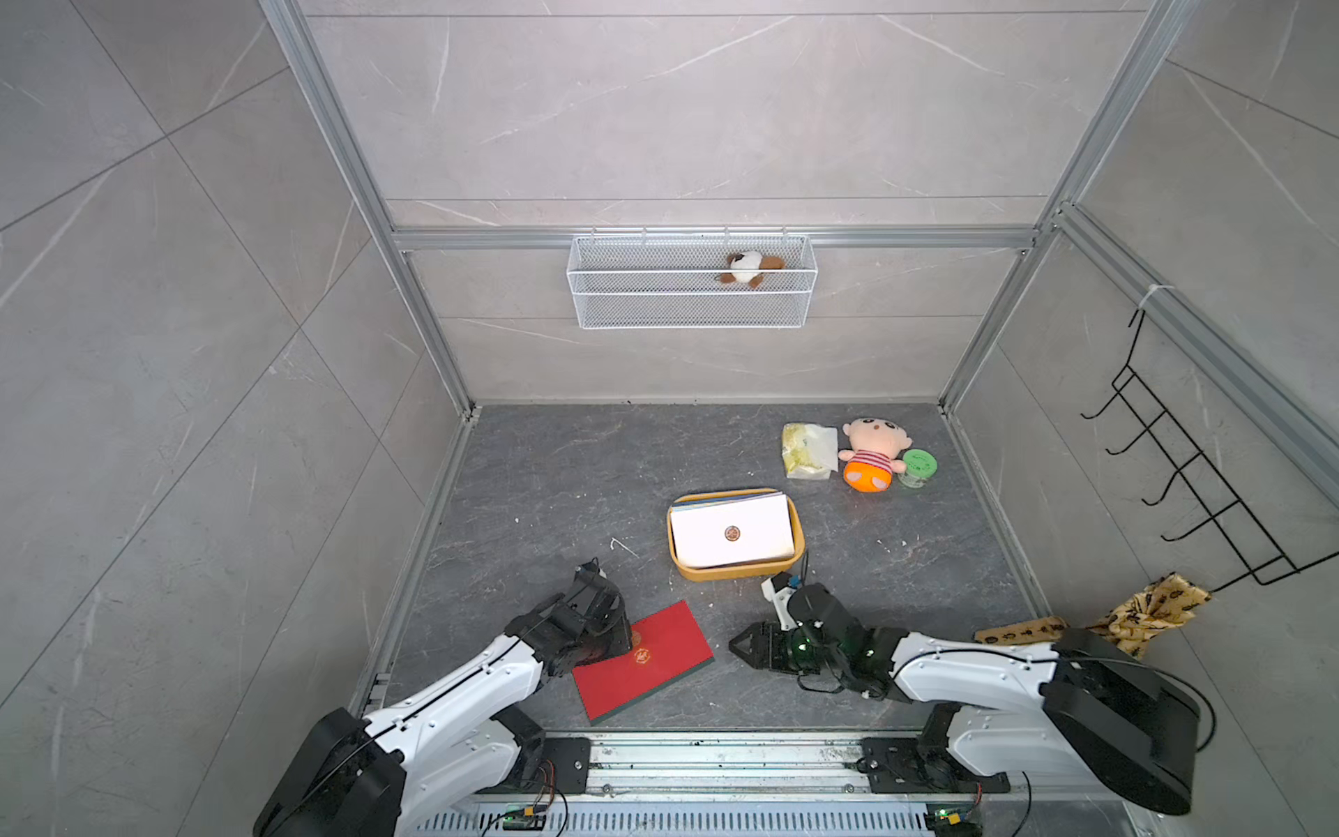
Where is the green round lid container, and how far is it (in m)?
(921, 465), 1.049 m
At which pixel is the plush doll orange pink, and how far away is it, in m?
(871, 462), 1.043 m
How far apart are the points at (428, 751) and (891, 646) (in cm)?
51.6
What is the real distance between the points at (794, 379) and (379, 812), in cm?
105.5
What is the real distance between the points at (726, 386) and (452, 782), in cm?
92.4
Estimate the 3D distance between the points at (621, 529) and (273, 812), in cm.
64.4
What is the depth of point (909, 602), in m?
0.913
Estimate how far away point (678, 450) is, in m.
1.137
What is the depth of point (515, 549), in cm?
98.7
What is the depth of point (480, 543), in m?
0.990
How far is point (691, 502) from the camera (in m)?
0.964
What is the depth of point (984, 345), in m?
1.108
